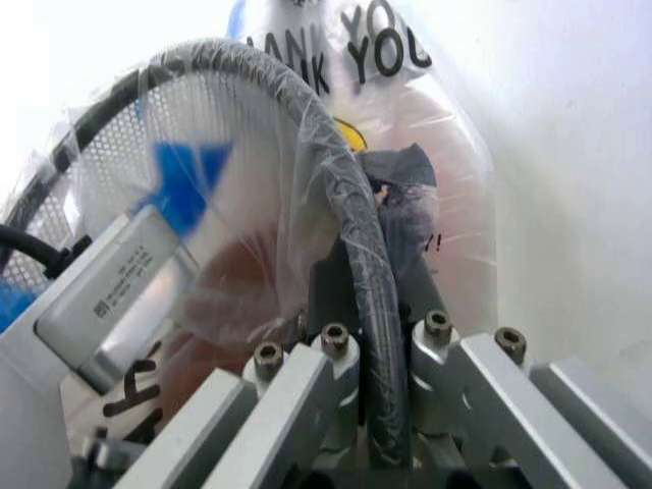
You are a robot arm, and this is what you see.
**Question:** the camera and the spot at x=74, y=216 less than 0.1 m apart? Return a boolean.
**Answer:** false

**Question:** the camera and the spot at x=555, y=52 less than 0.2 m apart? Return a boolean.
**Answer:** false

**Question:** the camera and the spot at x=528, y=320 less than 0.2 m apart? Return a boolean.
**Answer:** false

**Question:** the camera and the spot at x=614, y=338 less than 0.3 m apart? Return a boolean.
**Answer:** false

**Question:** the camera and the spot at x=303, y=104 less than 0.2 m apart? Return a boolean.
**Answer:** true

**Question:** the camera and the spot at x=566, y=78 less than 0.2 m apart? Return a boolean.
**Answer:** false

